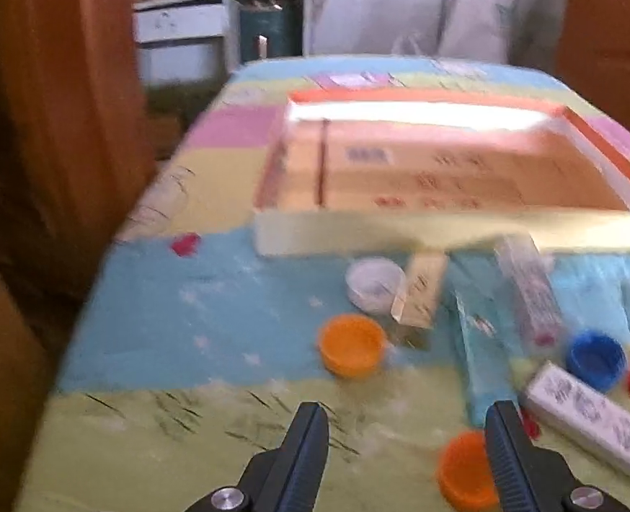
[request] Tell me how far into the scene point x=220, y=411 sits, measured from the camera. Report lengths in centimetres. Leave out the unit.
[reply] 18.2
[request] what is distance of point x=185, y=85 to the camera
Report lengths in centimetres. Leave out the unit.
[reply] 196.0
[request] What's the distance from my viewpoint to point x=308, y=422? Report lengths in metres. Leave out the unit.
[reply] 0.103
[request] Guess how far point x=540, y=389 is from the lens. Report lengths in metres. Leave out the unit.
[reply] 0.167
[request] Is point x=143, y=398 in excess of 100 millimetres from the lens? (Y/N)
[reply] Y
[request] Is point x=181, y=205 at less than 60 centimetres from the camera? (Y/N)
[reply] Y
